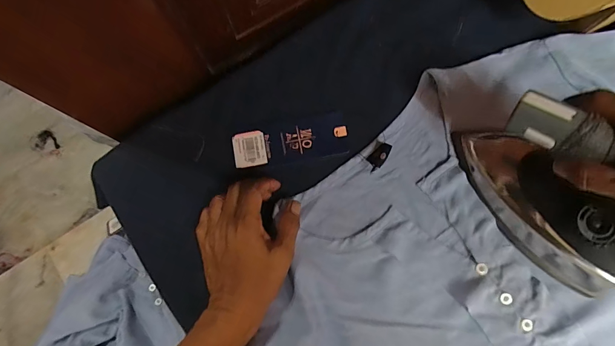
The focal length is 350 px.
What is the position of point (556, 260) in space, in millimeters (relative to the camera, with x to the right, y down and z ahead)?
(240, 84, 342)

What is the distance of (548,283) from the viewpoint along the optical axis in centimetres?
33.6

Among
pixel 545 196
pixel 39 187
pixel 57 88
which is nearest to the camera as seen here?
pixel 545 196

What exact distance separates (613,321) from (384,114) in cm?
29.0

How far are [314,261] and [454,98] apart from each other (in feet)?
0.729

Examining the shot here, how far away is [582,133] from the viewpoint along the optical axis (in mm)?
240

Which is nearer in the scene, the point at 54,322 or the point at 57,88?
the point at 57,88

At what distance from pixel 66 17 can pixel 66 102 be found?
8.1 centimetres

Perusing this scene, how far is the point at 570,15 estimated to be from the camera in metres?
0.330

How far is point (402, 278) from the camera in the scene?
34.1cm

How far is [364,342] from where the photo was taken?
1.082 ft

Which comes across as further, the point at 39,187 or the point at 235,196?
the point at 39,187

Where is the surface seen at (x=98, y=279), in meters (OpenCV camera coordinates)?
(-0.346, 0.177, 0.588)

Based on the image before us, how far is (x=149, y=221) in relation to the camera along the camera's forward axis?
14.08 inches

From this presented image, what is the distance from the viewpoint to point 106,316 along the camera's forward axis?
1.831 ft

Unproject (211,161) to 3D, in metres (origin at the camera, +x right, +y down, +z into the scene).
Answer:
(-0.097, -0.011, 0.359)

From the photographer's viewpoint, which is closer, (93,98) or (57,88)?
(57,88)

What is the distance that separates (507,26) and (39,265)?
142.9cm

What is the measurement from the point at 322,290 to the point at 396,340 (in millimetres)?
83

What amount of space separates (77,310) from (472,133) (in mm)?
636

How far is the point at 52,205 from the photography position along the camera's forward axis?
1.265 m

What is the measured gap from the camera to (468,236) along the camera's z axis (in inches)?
13.57

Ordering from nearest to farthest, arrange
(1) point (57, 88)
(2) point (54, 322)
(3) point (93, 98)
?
(1) point (57, 88) < (3) point (93, 98) < (2) point (54, 322)
